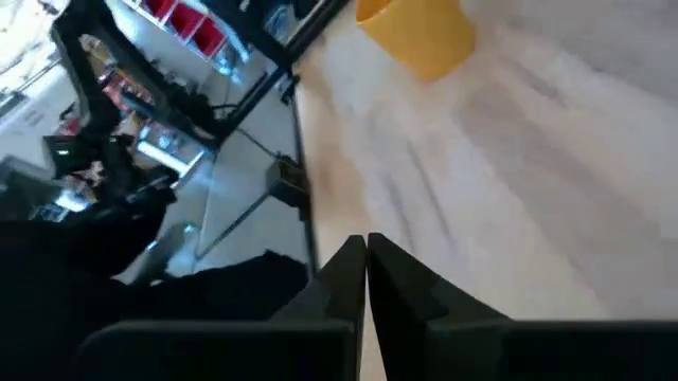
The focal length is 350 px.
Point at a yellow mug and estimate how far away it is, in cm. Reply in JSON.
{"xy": [422, 31], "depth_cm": 32.2}
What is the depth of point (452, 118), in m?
0.320
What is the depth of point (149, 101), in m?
0.754
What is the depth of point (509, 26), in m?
0.324
